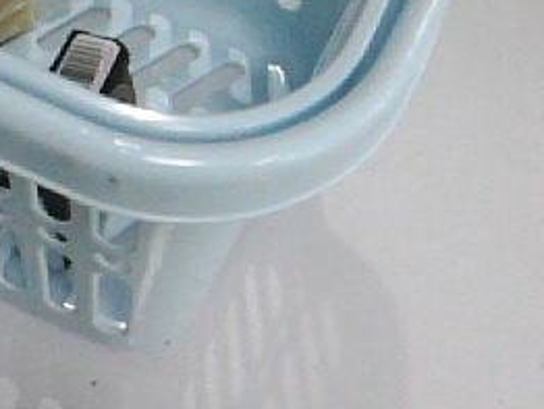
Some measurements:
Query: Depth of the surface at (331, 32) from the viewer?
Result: roughly 43.1 cm
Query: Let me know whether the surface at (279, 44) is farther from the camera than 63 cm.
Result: no
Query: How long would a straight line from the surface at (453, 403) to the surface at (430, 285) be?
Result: roughly 5.0 cm
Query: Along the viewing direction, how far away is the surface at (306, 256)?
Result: roughly 42.1 cm
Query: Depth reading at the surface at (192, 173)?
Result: roughly 21.2 cm
